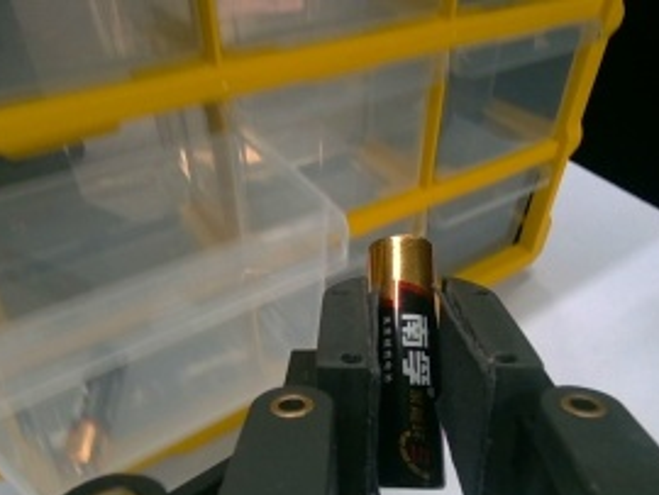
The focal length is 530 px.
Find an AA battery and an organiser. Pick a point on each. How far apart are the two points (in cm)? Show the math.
AA battery: at (401, 274), depth ~ 9.4 cm
Organiser: at (84, 254), depth ~ 21.0 cm
Difference in the image plane ~ 11.5 cm
Depth difference = 21.0 - 9.4 = 11.6 cm
Total distance = sqrt(difference in the image plane**2 + depth difference**2) = sqrt(11.5**2 + 11.6**2) = 16.3 cm
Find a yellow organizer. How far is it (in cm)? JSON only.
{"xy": [501, 49], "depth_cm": 27.8}
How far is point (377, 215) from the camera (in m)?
0.302
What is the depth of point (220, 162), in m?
0.223
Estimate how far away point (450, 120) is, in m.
0.296
